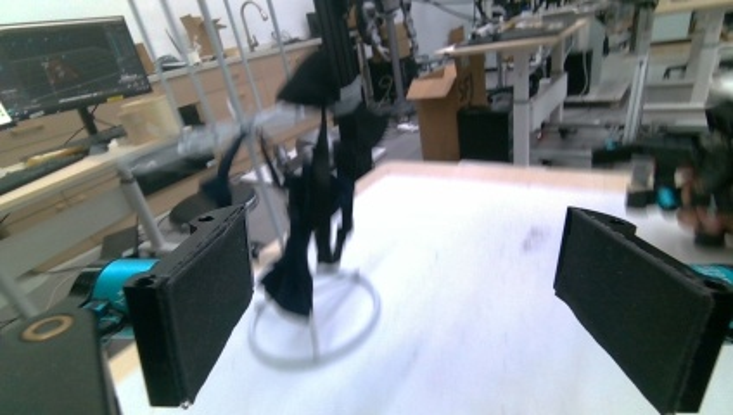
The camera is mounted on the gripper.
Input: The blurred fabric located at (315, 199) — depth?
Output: Approximately 0.28 m.
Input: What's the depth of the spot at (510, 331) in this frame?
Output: 0.33 m.
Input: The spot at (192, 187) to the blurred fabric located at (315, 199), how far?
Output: 2.69 m
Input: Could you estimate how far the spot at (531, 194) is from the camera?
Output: Somewhere near 0.54 m.
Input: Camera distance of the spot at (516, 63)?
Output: The camera is 1.82 m from the spot at (516, 63).
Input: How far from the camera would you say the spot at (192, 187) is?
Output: Depth: 2.68 m.
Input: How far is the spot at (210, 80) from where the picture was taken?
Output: The depth is 2.60 m.
